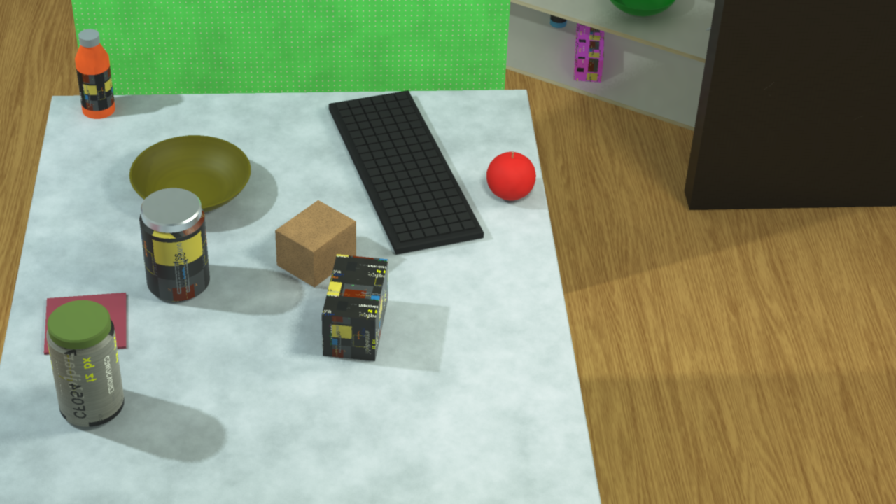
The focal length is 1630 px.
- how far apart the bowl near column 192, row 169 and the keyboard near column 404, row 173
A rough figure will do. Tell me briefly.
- Just about 0.3 m.
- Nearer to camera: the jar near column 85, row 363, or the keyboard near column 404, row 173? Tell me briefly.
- Pretty sure it's the jar.
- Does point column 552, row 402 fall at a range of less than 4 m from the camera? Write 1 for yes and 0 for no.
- 1
